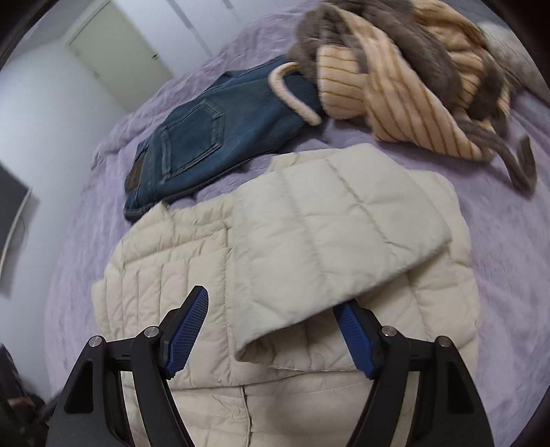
Range to pixel <215, 143>? Report lengths in centimeters.
~29.3 centimetres.
How far is pixel <114, 141> from where the picture was taken? Report lengths in centimeters.
~63.2 centimetres.
How far away does pixel <232, 189> sit from the point where this was shot? Report lengths in centimeters.
~26.7 centimetres.
